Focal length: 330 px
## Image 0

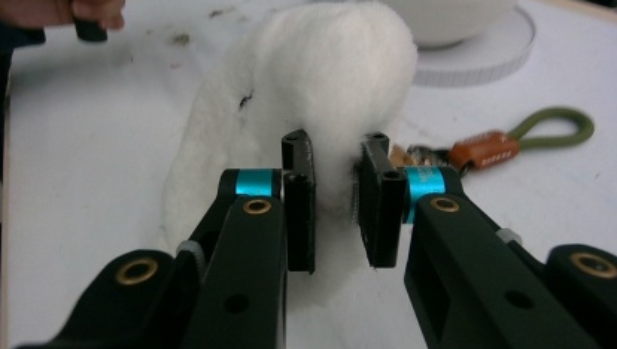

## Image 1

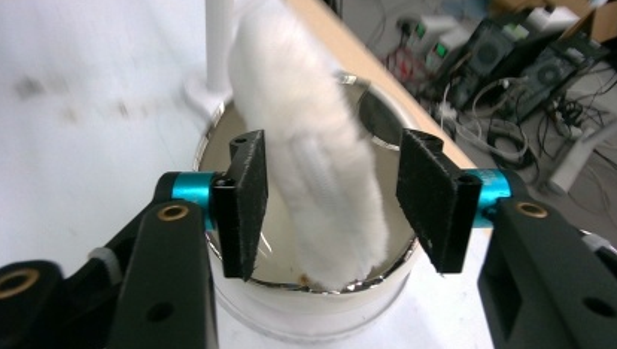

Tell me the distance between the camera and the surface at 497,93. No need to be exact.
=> 138 centimetres
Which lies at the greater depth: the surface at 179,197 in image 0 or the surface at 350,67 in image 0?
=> The surface at 179,197 in image 0
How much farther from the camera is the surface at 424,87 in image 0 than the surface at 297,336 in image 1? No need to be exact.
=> 6 centimetres
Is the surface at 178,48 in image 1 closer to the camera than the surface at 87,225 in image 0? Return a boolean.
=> False
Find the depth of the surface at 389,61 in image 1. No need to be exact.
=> 161 centimetres
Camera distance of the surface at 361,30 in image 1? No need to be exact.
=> 175 centimetres
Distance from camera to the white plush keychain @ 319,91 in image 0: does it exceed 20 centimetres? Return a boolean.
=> False
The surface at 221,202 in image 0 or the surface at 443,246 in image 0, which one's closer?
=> The surface at 443,246 in image 0
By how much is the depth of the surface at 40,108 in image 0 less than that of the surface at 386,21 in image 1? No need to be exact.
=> 156 centimetres
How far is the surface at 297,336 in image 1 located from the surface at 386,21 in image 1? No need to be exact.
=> 197 centimetres
